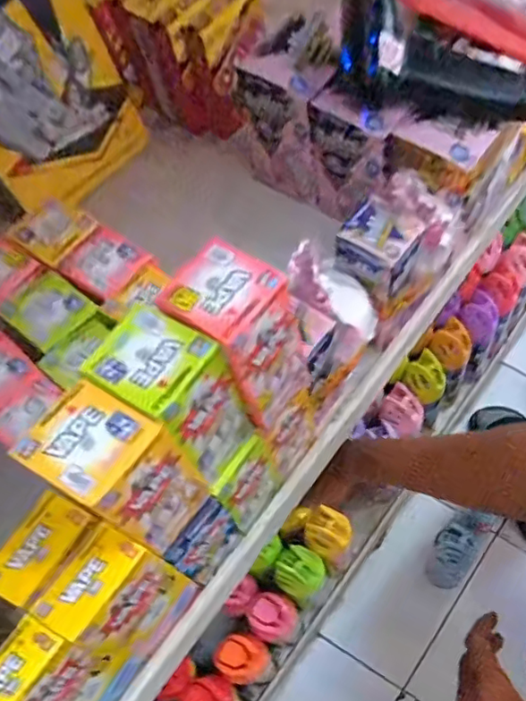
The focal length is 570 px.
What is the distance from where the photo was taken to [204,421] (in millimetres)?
330

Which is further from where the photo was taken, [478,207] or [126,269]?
[478,207]

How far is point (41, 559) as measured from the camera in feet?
1.06

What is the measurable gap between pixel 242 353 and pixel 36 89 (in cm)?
39.0

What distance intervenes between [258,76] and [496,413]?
655mm

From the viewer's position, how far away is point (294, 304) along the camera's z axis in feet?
1.45

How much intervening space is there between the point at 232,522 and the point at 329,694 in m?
0.54

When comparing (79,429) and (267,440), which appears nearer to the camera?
(79,429)

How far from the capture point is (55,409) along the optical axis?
1.005 ft

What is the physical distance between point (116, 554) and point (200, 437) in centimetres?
7.9

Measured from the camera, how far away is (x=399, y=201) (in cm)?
47.1

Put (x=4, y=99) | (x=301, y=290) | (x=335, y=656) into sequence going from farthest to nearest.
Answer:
(x=335, y=656) > (x=4, y=99) > (x=301, y=290)

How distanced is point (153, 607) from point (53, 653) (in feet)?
0.24

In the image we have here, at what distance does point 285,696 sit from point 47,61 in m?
0.77

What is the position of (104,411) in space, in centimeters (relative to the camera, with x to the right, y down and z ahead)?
(-7.4, 3.5, 30.0)

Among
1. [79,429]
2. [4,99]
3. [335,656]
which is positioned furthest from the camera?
[335,656]

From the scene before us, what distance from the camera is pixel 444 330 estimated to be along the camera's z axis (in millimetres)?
843

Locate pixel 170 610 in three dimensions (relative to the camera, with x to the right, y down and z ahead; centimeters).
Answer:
(-6.5, 18.0, 38.1)

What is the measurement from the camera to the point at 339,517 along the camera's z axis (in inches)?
28.58

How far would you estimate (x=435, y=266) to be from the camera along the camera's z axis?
19.59 inches

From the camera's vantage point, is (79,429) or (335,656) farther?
(335,656)

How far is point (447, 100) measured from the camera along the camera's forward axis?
49.4cm

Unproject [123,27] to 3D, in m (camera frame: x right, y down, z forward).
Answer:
(-0.112, -0.273, 0.670)
